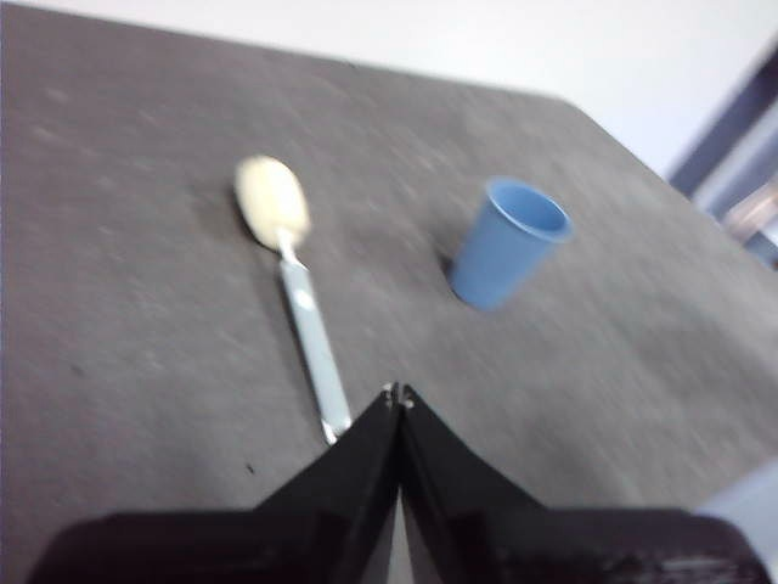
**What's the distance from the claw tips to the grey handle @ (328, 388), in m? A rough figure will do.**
The gap is 0.26m.

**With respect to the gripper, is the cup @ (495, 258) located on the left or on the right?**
It's right for the cup @ (495, 258).

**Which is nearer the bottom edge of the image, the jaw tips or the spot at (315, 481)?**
The spot at (315, 481) is nearer the bottom of the image than the jaw tips.

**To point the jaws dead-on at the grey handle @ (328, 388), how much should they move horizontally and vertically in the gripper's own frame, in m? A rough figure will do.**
It's 0.05m left and 0.13m down.

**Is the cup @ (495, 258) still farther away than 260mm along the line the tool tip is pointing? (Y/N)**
Y

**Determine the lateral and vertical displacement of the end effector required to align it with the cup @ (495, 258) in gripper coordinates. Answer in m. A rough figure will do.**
You'd move 0.09m right and 0.07m down.

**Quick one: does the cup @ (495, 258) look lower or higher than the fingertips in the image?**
In the image, the cup @ (495, 258) appears higher than the fingertips.

